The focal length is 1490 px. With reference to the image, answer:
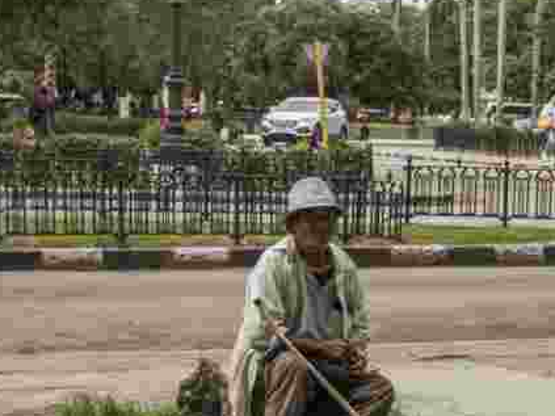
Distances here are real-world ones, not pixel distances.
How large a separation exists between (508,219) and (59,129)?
29.6 metres

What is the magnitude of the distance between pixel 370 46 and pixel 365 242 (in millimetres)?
57979

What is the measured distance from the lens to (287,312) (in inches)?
242

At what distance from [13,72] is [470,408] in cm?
5740

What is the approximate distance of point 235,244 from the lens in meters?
16.9

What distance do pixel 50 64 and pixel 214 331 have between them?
112 ft

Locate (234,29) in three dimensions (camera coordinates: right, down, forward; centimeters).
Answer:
(-200, -833, 7015)

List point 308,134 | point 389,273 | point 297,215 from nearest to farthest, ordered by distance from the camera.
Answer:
point 297,215 < point 389,273 < point 308,134

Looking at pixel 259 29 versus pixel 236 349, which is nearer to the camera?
pixel 236 349

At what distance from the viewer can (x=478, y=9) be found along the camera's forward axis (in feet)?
232

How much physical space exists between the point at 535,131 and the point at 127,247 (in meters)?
36.8

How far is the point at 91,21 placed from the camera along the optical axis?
4022 cm

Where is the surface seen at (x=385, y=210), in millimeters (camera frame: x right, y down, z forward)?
(1315, 32, 18207)

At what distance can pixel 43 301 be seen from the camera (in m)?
12.7

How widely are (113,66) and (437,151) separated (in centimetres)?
1825

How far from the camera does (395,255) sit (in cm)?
1693

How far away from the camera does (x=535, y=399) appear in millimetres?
8148

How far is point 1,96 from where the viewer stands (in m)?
54.7

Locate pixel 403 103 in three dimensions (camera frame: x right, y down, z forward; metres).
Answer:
(6.55, -5.46, 77.44)

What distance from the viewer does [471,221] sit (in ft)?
70.1

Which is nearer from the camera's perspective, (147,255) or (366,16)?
(147,255)

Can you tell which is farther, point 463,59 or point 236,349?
point 463,59

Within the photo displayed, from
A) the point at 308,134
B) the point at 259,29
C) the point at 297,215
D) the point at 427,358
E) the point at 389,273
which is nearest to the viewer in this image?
the point at 297,215
